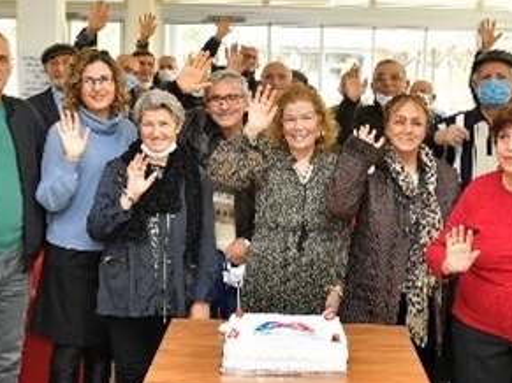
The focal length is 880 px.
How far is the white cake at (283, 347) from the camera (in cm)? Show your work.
Opposite edges: (222, 343), (348, 343)
Physical size ≈ 35.2 cm
Apparent size = 348 - 222 = 126 px
Depth = focal length · physical size / apparent size = 880 · 35.2 / 126 = 245.8 cm
